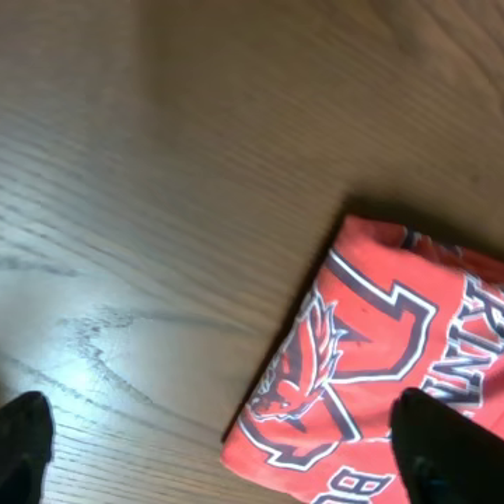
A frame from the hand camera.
- How far to the left or right of where the gripper is pointing is the red cloth at pixel (423, 317) in cm? Number only. Positive means right.
= 11.2
- Please estimate how far the red cloth at pixel (423, 317) lies ahead of the gripper tips along its pointing axis. (in cm) Number only.
= 14.1
